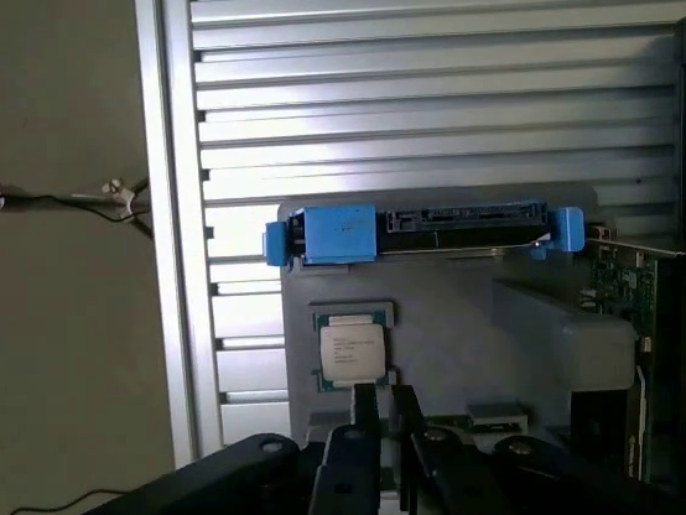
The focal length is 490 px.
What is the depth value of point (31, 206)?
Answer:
547 mm
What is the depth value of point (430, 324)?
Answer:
329 mm
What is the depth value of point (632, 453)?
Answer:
261 mm
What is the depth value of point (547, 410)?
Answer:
330 mm
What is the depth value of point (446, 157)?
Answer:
328 mm
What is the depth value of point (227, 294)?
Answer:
339 mm
